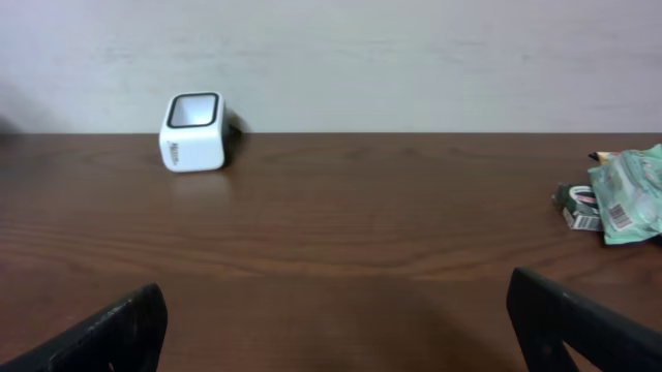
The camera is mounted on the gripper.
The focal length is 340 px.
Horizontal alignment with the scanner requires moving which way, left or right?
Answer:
Left
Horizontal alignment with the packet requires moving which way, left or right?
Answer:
Right
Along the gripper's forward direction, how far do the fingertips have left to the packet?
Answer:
Approximately 23.4 centimeters
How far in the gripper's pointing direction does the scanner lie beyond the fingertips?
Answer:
Approximately 38.3 centimeters
